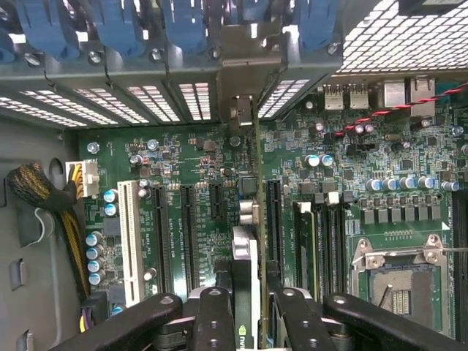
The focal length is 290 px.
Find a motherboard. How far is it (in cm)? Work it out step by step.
Location: (356, 219)
Edges: (100, 193), (453, 217)
Size in the image = √((453 - 100)² + (217 - 193)²) = 354 px
Actual size ≈ 26.6 cm
Distance from the camera = focal length · actual size / size in the image = 290 · 26.6 / 354 = 21.8 cm
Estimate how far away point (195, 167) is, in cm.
20.8
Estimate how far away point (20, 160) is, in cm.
15.3
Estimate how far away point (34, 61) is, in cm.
9.4
